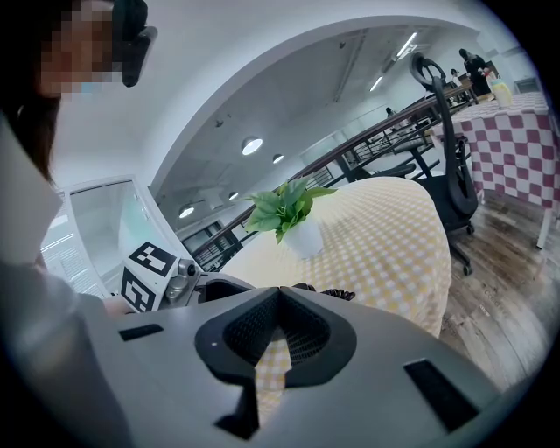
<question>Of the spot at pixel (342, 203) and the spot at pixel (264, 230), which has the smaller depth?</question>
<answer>The spot at pixel (264, 230).</answer>
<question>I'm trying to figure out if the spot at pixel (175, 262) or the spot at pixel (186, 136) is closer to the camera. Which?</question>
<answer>The spot at pixel (175, 262).</answer>
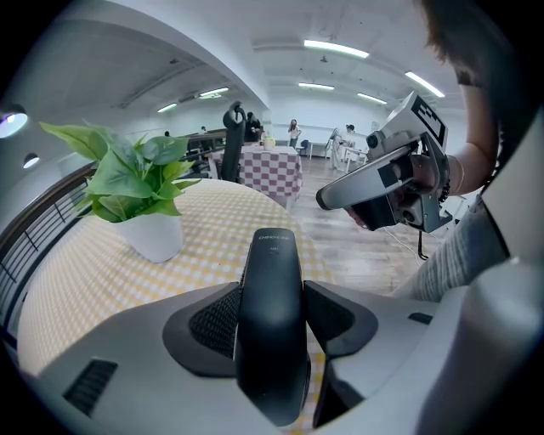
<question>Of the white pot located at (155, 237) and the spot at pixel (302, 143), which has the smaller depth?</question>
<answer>The white pot located at (155, 237).</answer>
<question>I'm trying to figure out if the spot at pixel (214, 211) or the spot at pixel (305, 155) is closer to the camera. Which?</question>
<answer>The spot at pixel (214, 211).</answer>
